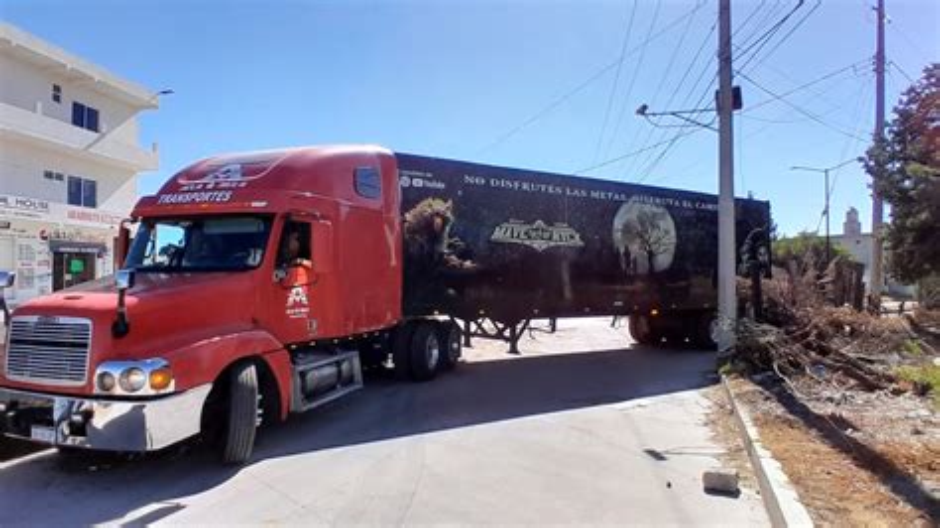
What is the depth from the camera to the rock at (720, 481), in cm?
664.1
